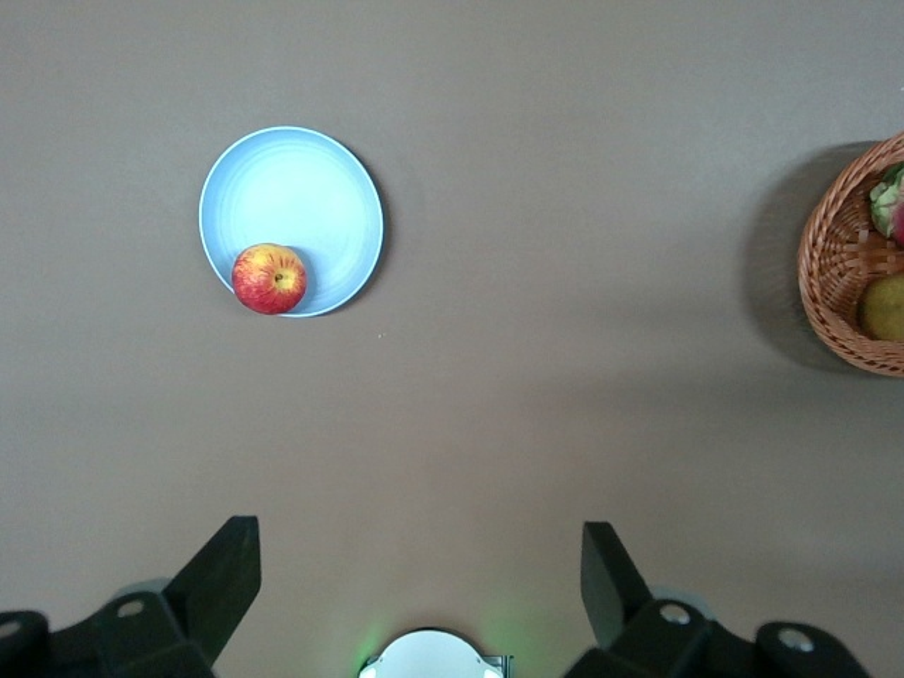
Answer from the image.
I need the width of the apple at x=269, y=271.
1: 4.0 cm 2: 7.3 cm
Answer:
2: 7.3 cm
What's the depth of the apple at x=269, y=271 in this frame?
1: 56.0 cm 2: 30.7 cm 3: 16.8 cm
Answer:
1: 56.0 cm
